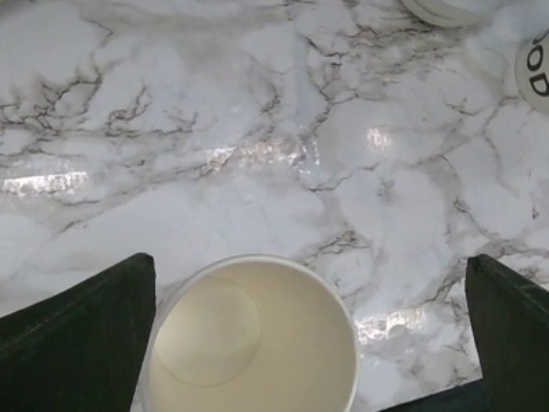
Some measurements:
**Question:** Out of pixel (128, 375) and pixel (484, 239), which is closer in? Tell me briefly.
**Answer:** Pixel (128, 375), it seems.

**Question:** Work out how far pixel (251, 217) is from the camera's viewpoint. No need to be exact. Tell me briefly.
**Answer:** Close to 0.33 m.

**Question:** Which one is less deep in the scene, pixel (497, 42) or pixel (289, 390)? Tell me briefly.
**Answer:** Pixel (289, 390), by the look of it.

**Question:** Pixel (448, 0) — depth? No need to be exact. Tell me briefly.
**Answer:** Roughly 0.35 m.

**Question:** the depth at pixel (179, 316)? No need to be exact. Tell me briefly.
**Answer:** Roughly 0.32 m from the viewpoint.

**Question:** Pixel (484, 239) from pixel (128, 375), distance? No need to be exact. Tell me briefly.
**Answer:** 0.31 m or so.

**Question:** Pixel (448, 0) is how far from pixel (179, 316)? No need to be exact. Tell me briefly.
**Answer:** My estimate is 0.26 m.

